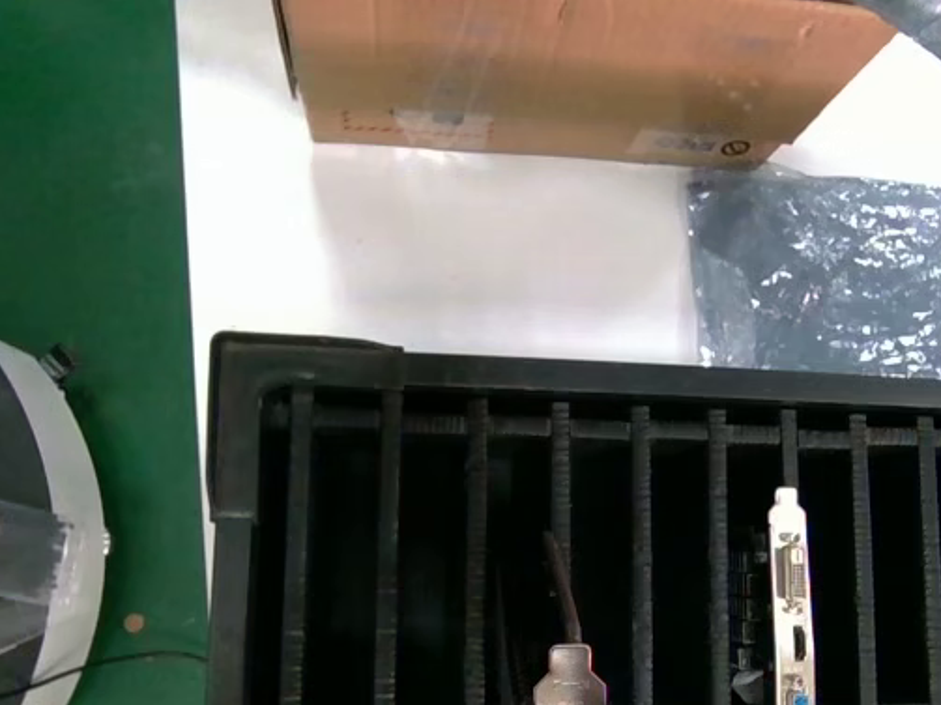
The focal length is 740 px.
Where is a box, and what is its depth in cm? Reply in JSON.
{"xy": [663, 81], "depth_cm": 39.2}
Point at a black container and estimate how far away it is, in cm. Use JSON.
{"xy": [388, 485], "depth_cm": 32.5}
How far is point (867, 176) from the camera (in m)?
0.503
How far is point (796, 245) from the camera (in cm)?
48.7
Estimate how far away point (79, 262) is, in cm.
99.4
